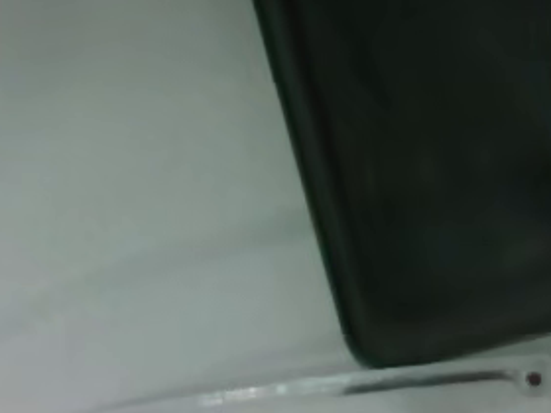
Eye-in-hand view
sensor-to-pixel <185, 172> distance (millimetres): 231
pixel <85, 191> z distance from camera (millimetres): 231
pixel <91, 61> camera range (millimetres): 236
range pixel <48, 260> to pixel <185, 343> (millimetres): 31
pixel <433, 315>–pixel <185, 172> distance (millimetres): 57
lens-to-pixel <91, 136> distance (millimetres): 233
pixel <185, 343> z-depth (millimetres): 225
